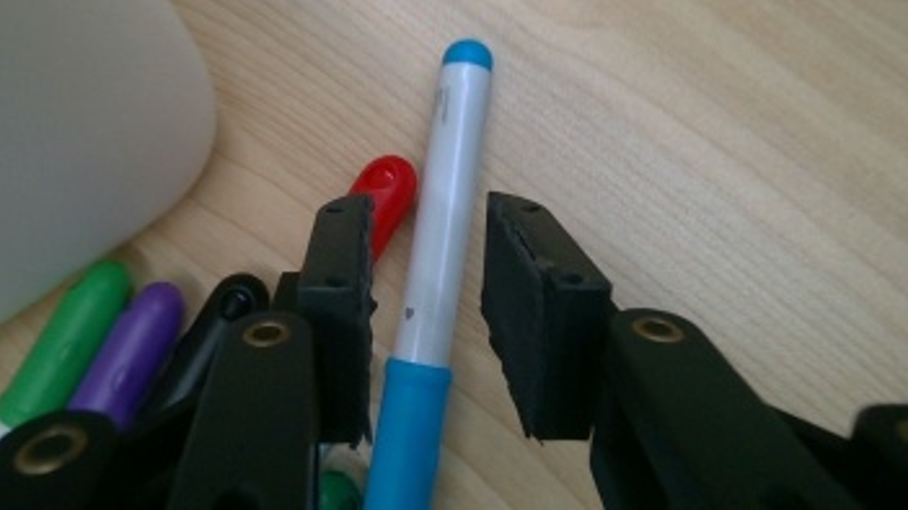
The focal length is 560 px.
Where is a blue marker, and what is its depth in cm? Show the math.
Location: (415, 371)
Edge pixels: (409, 272), (460, 280)
Size in pixels = √((460 − 409)² + (280 − 272)²) = 52 px
True size ≈ 1.3 cm
Depth = focal length × true size ÷ size in pixels = 560 × 1.3 ÷ 52 = 14.0 cm
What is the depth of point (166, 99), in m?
0.121
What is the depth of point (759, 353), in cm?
14.5
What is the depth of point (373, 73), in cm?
17.0
